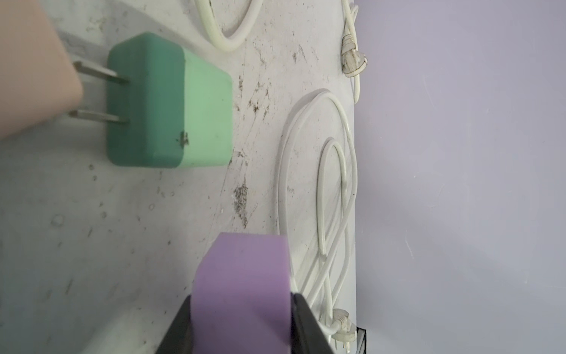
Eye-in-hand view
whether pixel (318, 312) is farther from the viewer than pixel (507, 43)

No

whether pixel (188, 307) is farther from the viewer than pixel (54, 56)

Yes

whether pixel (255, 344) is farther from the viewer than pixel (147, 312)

No

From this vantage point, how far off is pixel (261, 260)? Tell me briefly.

Depth: 9.3 centimetres.

